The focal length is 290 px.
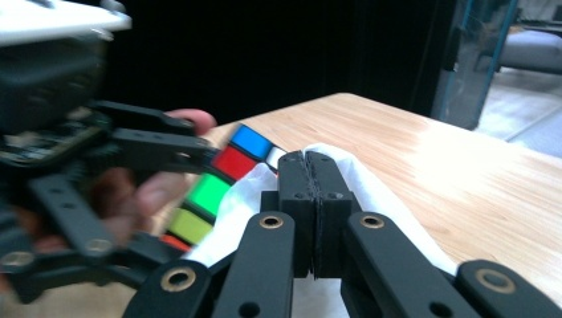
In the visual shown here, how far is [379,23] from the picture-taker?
128.7cm

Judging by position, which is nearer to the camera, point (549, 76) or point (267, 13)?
point (267, 13)

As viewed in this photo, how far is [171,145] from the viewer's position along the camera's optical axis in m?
0.156

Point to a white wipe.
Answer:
(371, 192)

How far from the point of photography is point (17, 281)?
0.094 metres

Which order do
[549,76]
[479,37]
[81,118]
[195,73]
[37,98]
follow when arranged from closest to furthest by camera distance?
[37,98]
[81,118]
[195,73]
[479,37]
[549,76]

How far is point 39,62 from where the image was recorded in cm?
10.8

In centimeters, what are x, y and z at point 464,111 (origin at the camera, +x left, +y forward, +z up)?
(-107.3, 166.4, 27.3)

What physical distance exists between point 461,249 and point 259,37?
104.3 centimetres

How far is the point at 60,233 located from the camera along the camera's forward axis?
10.8cm

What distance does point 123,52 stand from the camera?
82.3 centimetres

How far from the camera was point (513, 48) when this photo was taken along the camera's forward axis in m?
2.433

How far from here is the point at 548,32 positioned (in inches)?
92.38

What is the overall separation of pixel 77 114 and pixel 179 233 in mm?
79

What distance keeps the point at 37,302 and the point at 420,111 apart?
4.780ft

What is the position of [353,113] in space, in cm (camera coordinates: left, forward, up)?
(-13.8, 54.5, 8.6)

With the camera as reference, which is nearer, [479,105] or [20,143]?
[20,143]

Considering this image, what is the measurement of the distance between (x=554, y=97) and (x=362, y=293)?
3298 mm
